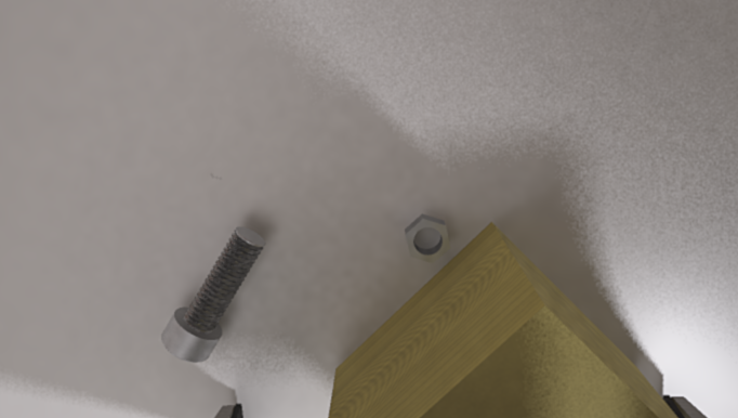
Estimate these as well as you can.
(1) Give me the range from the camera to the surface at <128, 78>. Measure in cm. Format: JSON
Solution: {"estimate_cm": 15.0}
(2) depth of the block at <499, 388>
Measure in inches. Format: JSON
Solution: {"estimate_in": 4.2}
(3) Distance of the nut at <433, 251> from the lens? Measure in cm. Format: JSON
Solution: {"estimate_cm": 15.4}
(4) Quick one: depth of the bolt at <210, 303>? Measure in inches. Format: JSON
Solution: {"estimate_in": 6.0}
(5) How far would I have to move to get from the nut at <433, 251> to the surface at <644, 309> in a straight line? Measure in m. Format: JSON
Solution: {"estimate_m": 0.055}
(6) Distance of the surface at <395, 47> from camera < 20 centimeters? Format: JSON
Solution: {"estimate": true}
